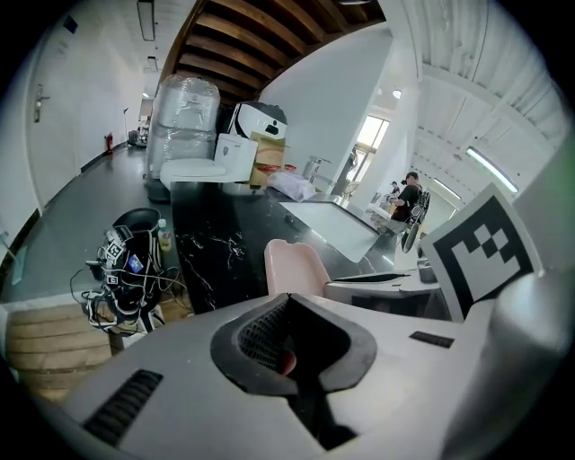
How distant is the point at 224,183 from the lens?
386mm

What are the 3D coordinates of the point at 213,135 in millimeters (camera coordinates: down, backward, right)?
(-838, -999, -684)

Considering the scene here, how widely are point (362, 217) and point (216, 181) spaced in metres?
0.958

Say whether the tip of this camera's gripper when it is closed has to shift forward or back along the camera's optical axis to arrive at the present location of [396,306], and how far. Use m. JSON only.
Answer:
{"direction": "back", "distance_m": 0.028}

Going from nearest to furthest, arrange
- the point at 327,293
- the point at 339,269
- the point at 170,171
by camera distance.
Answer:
1. the point at 327,293
2. the point at 339,269
3. the point at 170,171

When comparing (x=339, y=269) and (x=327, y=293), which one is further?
(x=339, y=269)

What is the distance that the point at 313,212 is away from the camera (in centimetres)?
47.1

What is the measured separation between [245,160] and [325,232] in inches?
36.17

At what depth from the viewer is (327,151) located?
1193 millimetres

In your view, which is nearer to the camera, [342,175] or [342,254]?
[342,254]

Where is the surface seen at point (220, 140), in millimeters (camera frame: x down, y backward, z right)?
(-721, -944, -566)

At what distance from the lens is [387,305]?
3.48 inches

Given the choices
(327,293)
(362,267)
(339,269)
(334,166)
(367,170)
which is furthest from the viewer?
(367,170)

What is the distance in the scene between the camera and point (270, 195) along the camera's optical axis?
44.5cm

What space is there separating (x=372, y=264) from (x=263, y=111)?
1495 millimetres

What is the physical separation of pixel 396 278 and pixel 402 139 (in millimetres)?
2191

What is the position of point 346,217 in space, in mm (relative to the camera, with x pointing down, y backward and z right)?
(-44, -600, 266)

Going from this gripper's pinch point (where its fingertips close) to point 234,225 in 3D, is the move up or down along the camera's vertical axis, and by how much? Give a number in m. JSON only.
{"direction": "up", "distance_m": 0.058}

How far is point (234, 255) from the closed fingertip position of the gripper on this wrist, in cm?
11.1

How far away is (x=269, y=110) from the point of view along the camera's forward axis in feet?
3.572

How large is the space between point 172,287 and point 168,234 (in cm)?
31.5

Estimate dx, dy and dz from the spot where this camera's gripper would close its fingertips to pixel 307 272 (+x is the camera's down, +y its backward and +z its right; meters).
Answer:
(0.009, -0.072, 0.018)

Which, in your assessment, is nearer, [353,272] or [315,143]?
[353,272]

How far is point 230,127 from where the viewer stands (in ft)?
3.864

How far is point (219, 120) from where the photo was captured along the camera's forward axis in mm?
1363

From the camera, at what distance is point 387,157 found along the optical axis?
4.858 ft

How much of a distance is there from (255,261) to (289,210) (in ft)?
0.780
